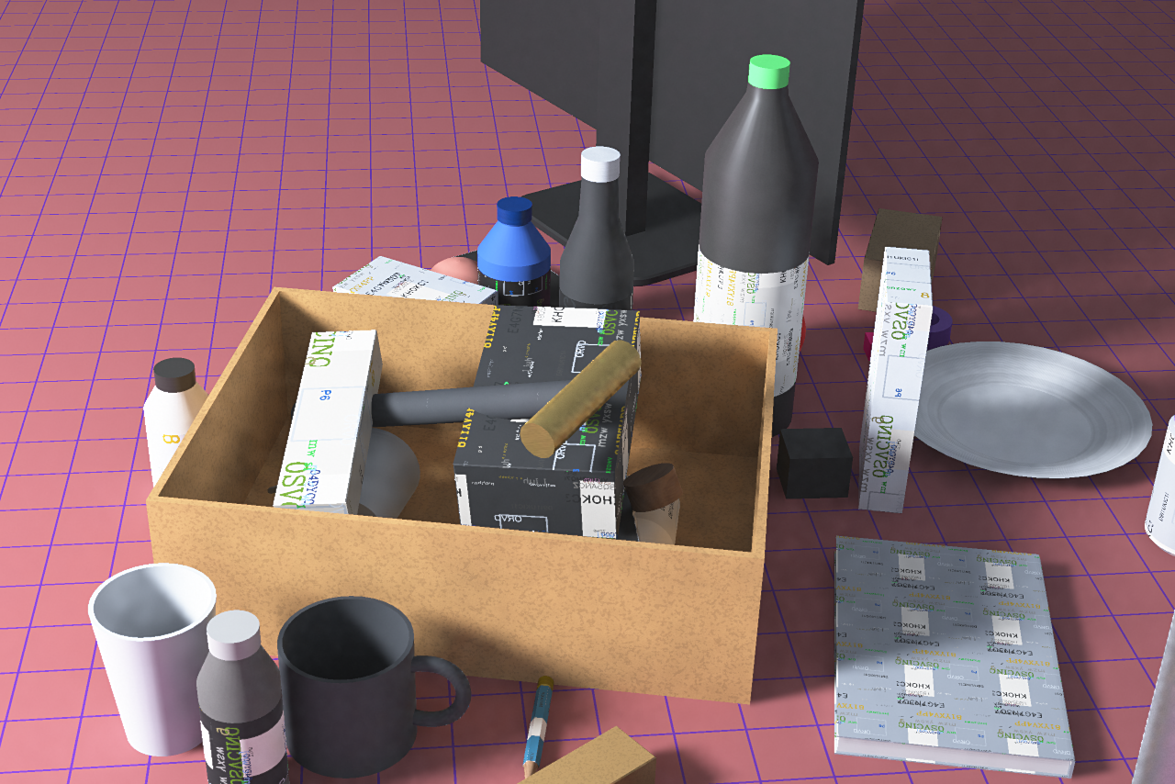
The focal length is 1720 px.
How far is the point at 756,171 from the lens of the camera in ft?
4.24

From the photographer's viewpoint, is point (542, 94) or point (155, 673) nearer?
point (155, 673)

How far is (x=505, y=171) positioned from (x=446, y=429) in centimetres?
52.8

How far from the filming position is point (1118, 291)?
1658 mm

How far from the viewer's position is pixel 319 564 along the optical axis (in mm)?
1121

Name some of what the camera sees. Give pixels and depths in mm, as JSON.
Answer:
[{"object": "bottle", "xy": [759, 222], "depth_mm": 1309}]

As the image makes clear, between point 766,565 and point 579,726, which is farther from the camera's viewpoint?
point 766,565

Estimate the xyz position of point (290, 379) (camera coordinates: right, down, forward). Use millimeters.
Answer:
(-243, -10, 1402)

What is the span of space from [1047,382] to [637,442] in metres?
0.38

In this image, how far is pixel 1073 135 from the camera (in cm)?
199.0

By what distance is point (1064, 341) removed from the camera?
157.1 cm

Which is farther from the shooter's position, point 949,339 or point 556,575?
point 949,339

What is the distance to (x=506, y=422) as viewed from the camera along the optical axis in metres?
1.18

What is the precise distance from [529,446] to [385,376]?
305mm

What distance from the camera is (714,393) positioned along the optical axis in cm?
136.0

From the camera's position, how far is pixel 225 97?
79.51 inches

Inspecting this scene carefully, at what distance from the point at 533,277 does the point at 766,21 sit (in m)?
0.30

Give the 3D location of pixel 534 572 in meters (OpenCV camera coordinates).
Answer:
(-0.034, 0.116, 1.102)
